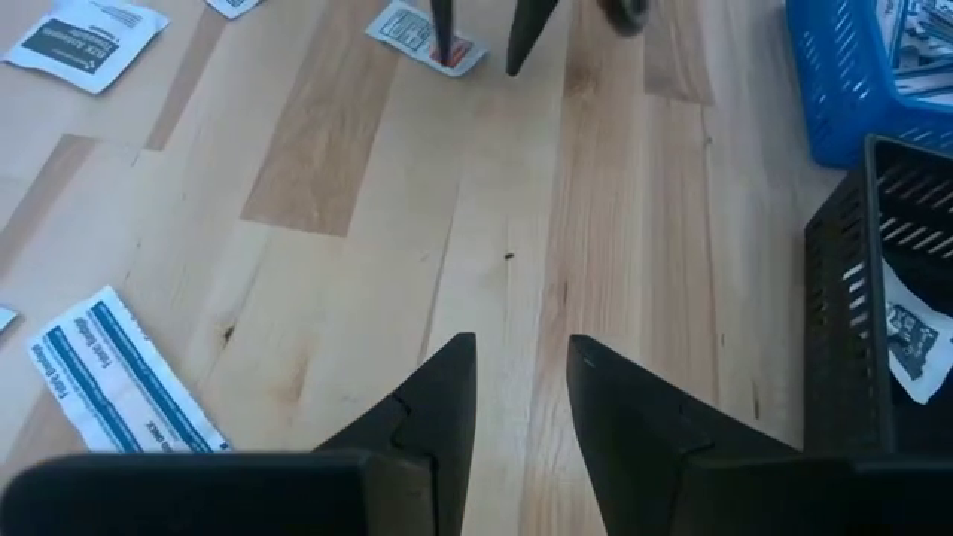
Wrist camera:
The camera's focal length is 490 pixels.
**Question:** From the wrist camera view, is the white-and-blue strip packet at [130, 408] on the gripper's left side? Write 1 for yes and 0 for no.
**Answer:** 1

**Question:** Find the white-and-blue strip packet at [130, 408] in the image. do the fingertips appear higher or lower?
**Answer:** Higher

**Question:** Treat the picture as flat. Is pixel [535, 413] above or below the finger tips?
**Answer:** Below

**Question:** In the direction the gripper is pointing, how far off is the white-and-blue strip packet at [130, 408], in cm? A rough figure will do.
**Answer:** Roughly 5 centimetres

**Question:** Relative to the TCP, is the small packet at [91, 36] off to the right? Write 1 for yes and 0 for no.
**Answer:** 0

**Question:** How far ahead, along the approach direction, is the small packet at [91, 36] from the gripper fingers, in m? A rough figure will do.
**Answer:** Roughly 0.16 metres

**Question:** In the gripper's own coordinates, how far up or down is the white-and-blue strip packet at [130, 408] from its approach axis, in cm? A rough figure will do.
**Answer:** Down: 5 centimetres

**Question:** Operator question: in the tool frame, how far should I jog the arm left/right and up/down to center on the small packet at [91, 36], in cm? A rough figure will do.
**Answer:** Left: 20 centimetres; up: 8 centimetres

